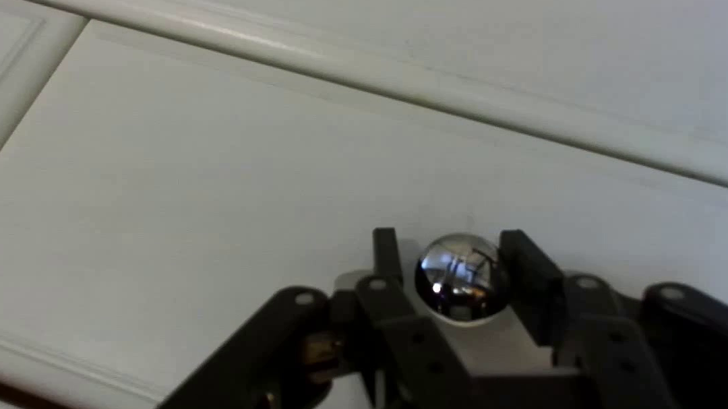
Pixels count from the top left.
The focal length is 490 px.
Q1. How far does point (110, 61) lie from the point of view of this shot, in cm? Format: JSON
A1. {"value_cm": 20.8}

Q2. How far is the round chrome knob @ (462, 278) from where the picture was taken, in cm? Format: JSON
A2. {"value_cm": 15.8}

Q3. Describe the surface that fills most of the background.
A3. It is a plain white panel with raised edges, like the front of a cabinet or drawer.

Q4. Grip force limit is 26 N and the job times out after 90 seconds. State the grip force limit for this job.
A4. The grip force limit is 26 N.

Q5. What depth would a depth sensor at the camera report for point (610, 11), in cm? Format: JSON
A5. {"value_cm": 21.8}

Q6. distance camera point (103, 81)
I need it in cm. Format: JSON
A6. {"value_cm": 20.4}

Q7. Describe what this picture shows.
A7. A black gripper has its two jaws on either side of a shiny round metal knob on a white cabinet or drawer front.

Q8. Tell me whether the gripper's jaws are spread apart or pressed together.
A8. The gripper's jaws are spread apart.

